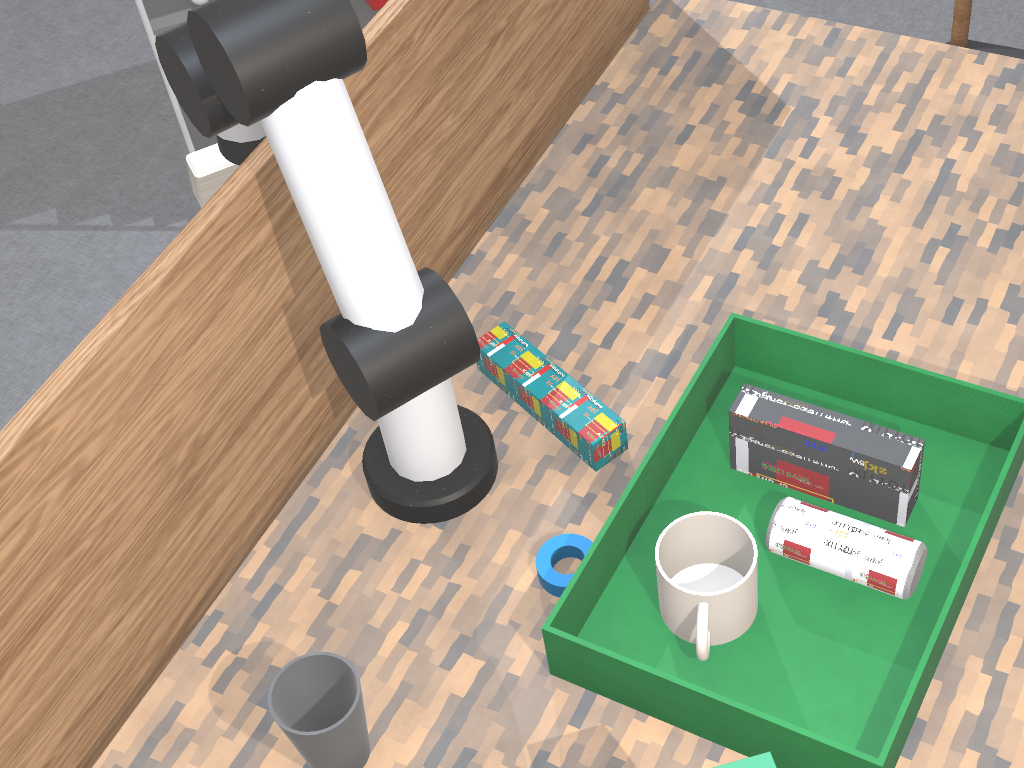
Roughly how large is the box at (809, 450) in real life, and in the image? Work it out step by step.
Physical size ≈ 17.8 cm
Edges: (729, 425), (919, 485)
Size in pixels = √((919 - 729)² + (485 - 425)²) = 199 px
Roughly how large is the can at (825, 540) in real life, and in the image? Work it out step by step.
Physical size ≈ 13.7 cm
Edges: (770, 521), (921, 573)
Size in pixels = √((921 - 770)² + (573 - 521)²) = 160 px
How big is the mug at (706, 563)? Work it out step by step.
Physical size ≈ 11.5 cm
Edges: (702, 512), (714, 644)
Size in pixels = √((714 - 702)² + (644 - 512)²) = 133 px
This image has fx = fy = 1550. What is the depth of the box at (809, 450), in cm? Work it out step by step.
Depth = focal length · physical size / size in pixels = 1550 · 17.8 / 199 = 138.6 cm
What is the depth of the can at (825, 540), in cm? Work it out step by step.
Depth = focal length · physical size / size in pixels = 1550 · 13.7 / 160 = 132.7 cm
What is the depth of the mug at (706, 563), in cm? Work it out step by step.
Depth = focal length · physical size / size in pixels = 1550 · 11.5 / 133 = 134.0 cm
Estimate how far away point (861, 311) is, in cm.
161.0
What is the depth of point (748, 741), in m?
1.276
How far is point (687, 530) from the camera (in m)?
1.378
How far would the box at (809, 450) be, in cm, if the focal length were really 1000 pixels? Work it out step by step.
Depth = focal length · physical size / size in pixels = 1000 · 17.8 / 199 = 89.4 cm
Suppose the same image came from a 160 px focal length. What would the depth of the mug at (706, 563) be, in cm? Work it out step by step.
Depth = focal length · physical size / size in pixels = 160 · 11.5 / 133 = 13.8 cm
